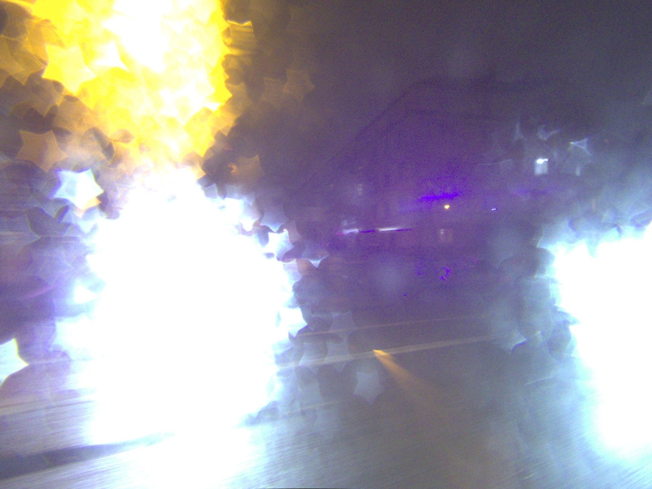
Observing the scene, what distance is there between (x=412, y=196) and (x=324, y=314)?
1104 inches

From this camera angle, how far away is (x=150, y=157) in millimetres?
22805

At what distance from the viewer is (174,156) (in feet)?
84.3

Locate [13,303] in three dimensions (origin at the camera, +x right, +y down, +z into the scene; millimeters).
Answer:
(-7745, 1405, 9573)

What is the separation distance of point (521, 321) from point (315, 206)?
33.2 feet

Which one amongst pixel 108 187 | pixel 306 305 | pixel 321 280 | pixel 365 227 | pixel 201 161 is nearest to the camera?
pixel 306 305

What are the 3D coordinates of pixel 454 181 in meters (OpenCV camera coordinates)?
(11.64, -5.51, 37.12)

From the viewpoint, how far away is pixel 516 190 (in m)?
38.7

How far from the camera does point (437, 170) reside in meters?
36.7

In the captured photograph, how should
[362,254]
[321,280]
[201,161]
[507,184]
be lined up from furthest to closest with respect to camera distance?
1. [507,184]
2. [201,161]
3. [321,280]
4. [362,254]

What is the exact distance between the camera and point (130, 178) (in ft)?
80.3

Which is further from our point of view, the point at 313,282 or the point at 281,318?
the point at 313,282

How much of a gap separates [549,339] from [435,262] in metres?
10.3

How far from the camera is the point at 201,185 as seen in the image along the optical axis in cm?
2542

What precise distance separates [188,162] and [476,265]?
1838 cm

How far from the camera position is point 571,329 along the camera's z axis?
7.60 metres

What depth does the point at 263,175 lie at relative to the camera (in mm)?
25197

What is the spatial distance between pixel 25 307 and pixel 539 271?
19.9 metres

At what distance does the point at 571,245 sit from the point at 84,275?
128 ft

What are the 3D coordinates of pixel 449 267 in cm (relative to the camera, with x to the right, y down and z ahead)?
(518, 93, 1713)

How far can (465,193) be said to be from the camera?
123 ft

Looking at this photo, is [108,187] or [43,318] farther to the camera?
[108,187]

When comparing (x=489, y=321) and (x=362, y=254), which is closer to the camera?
(x=489, y=321)
